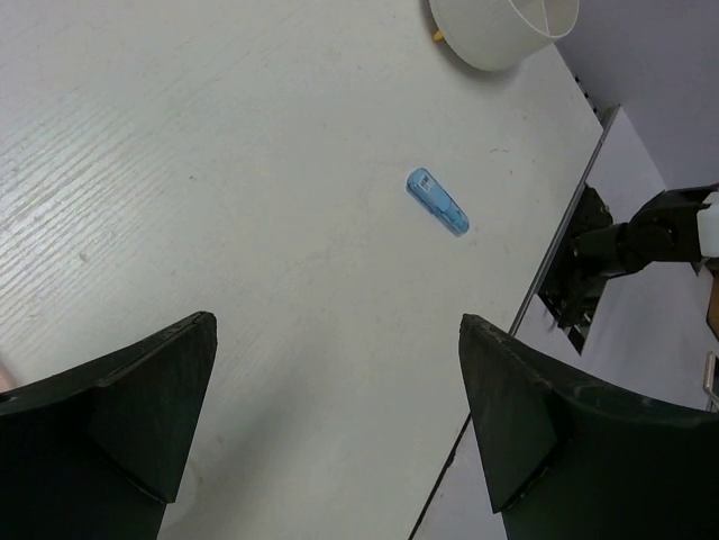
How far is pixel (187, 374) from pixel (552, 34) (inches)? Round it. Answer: 20in
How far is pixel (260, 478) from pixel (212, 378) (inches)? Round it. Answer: 3in
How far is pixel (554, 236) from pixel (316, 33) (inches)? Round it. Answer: 15in
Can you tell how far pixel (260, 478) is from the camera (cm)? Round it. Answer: 32cm
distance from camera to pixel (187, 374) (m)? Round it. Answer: 0.12m
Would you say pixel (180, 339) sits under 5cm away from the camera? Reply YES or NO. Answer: NO
